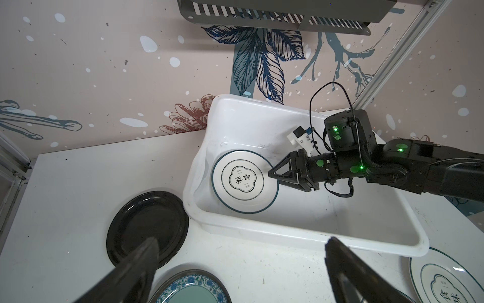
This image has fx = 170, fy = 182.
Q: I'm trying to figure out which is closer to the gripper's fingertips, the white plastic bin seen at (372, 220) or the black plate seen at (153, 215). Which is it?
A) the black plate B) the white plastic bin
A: A)
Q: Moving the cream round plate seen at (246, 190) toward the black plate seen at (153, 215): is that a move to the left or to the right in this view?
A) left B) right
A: A)
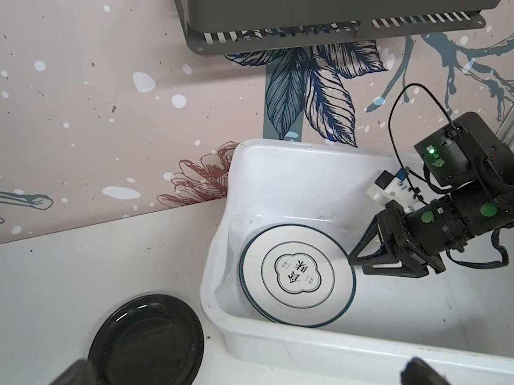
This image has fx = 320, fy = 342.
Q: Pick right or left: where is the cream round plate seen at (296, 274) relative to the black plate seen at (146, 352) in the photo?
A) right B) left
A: A)
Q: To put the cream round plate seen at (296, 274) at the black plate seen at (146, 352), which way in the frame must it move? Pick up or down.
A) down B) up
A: A)
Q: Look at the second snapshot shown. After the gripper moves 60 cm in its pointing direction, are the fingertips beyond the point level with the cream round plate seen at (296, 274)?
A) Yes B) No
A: A)
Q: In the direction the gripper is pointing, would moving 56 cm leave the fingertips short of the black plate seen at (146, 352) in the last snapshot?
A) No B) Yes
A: A)
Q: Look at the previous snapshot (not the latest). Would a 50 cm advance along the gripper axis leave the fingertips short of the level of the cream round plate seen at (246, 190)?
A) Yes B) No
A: B)
